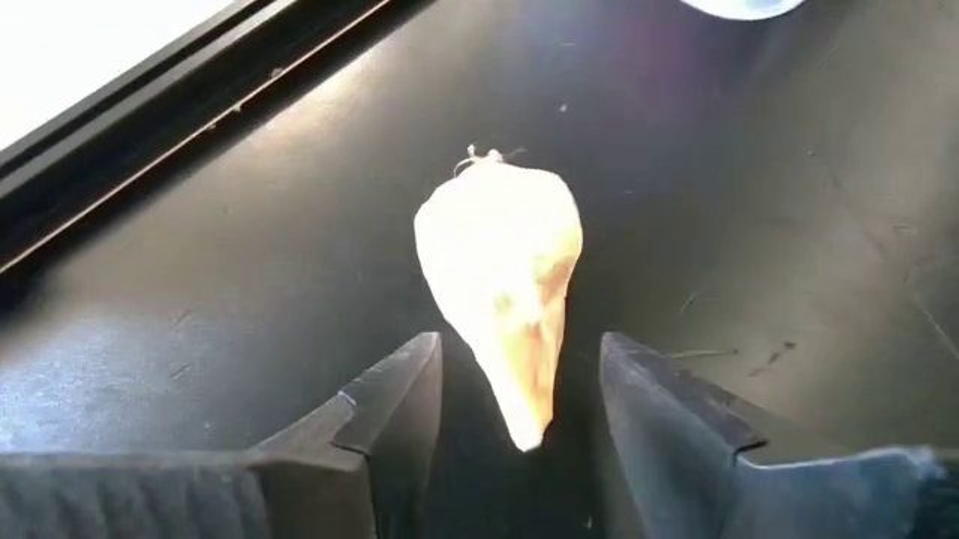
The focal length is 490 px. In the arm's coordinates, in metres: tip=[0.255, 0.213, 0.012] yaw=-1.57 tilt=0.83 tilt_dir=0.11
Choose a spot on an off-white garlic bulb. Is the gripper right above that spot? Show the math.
Off-white garlic bulb: pixel (502, 270)
Going straight down, the gripper lands at: (527, 357)
Offset right in the image ≈ -0.004 m
Offset up in the image ≈ 0.012 m
Image right, in the arm's axes = (cos(yaw), sin(yaw)) = (cos(-1.57), sin(-1.57)) = (0.001, -1.000)
Image up, in the arm's axes = (-sin(yaw), cos(yaw)) = (1.000, 0.001)
Move = offset right * image right + offset up * image up = -0.004 * (0.001, -1.000) + 0.012 * (1.000, 0.001) = (0.012, 0.004) m
New position = tip + move = (0.255, 0.213) + (0.012, 0.004) = (0.267, 0.217) m
Length of the move = sqrt(0.012^2 + 0.004^2) = 0.013 m
Lined up (within 0.02 m)? 0.013 < 0.02, so yes
